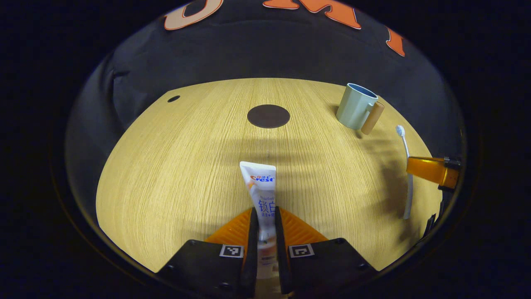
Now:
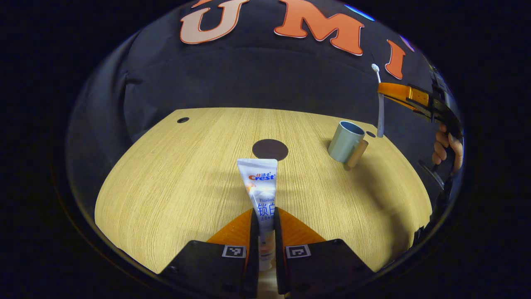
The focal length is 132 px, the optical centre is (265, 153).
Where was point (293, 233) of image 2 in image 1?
on the gripper
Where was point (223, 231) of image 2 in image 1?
on the gripper
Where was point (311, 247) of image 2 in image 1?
on the gripper
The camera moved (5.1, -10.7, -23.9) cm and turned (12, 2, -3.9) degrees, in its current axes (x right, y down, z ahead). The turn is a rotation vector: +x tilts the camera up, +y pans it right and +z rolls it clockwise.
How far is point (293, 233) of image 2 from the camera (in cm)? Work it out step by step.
Same point in image 1: it moves with the camera, so can't triangulate
Estimated depth: about 8.1 cm
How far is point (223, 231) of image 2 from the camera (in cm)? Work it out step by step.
Same point in image 1: it moves with the camera, so can't triangulate
Estimated depth: about 8.1 cm
